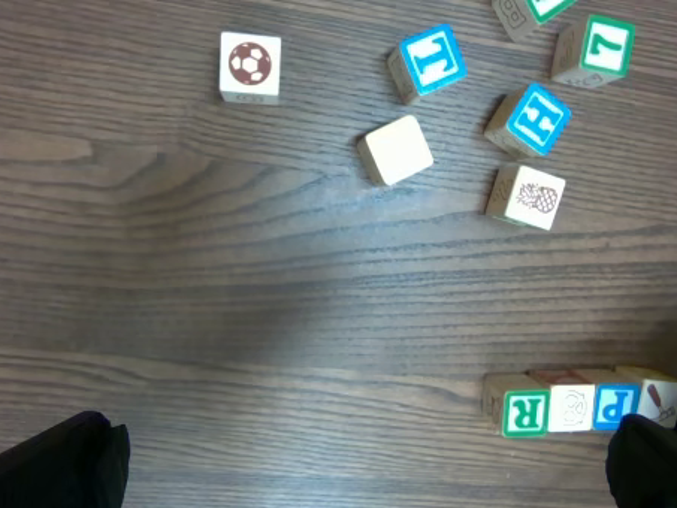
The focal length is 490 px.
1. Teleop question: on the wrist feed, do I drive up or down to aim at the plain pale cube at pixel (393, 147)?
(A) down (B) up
(B) up
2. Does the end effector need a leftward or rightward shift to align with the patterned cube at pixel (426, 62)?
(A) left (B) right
(B) right
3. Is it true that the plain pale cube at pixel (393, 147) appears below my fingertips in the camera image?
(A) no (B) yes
(A) no
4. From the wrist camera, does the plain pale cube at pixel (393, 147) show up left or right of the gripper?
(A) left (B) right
(B) right
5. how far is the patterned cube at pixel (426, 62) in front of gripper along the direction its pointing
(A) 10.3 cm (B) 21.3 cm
(B) 21.3 cm
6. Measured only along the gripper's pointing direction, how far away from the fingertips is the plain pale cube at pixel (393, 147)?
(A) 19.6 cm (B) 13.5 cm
(A) 19.6 cm
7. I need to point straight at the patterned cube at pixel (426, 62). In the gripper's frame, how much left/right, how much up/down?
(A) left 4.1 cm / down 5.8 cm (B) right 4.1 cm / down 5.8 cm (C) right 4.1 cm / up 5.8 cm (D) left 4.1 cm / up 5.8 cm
(C) right 4.1 cm / up 5.8 cm
